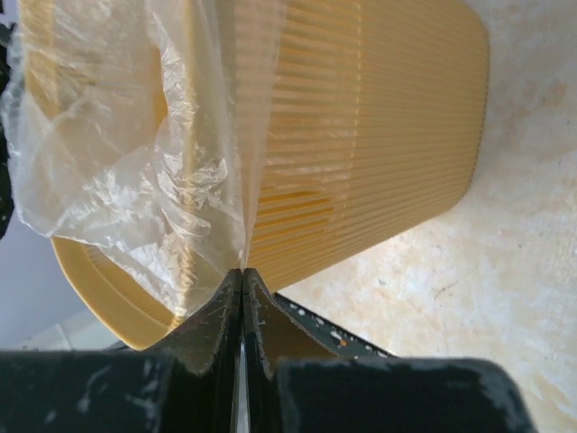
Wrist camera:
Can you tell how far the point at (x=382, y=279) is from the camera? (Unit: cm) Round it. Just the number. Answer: 44
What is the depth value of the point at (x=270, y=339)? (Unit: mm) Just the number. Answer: 80
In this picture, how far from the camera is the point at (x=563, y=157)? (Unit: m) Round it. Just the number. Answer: 0.31
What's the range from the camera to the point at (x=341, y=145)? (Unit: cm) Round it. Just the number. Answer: 21
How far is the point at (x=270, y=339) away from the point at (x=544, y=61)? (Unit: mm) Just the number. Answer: 334
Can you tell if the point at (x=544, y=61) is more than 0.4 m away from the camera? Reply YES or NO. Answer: NO
